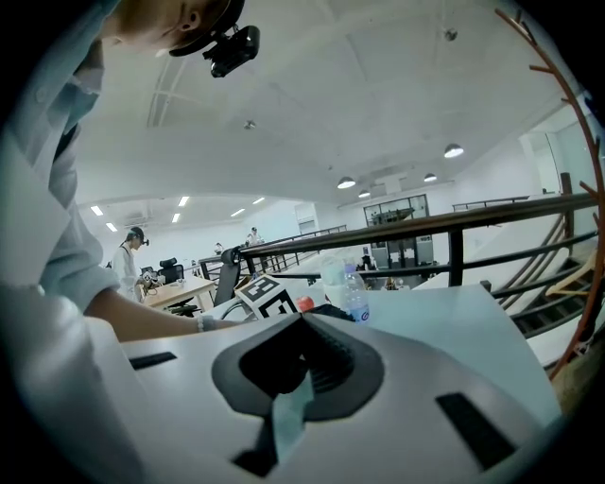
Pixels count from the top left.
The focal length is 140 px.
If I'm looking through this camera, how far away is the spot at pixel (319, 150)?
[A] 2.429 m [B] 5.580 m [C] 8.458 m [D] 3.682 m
D
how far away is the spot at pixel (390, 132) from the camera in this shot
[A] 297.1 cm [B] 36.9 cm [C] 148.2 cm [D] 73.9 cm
A
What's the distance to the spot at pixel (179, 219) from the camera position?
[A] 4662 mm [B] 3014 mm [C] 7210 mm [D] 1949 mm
A
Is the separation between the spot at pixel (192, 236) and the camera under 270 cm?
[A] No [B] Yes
A
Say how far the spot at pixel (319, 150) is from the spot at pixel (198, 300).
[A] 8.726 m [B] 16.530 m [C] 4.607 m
C
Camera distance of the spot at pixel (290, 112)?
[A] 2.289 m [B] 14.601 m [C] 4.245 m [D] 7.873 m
A
